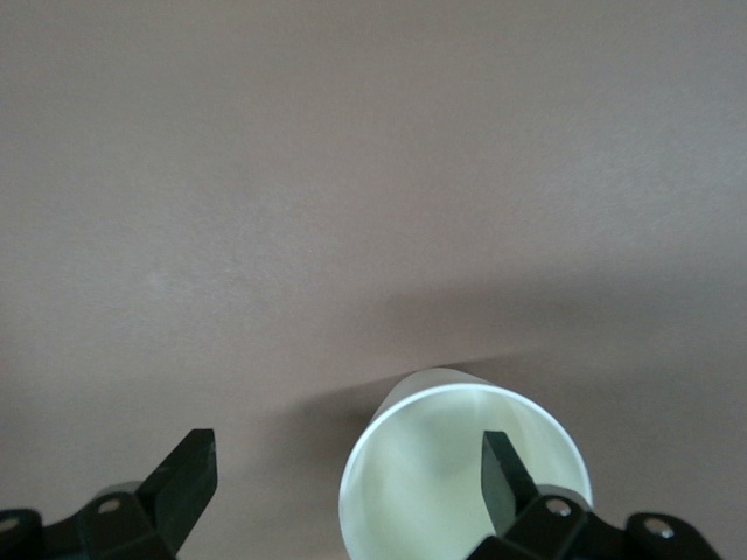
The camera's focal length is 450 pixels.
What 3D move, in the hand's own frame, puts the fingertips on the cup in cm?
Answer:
2.6 right, 3.9 down, 4.4 forward
